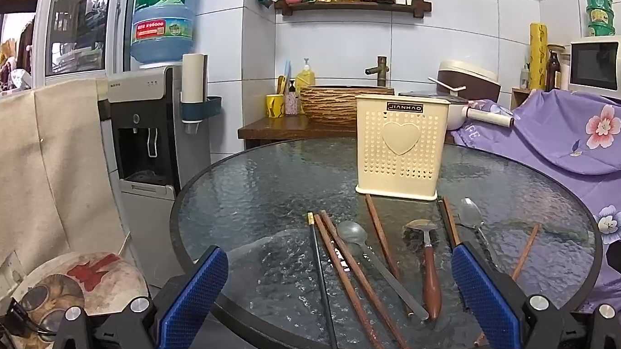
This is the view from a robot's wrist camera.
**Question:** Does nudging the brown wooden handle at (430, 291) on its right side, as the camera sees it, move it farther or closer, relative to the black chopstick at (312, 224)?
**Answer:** Closer.

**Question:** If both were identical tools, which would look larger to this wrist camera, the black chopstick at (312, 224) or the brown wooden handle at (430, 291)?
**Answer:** The brown wooden handle.

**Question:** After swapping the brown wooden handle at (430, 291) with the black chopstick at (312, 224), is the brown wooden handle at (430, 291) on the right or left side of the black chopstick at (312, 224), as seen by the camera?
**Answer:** Left.

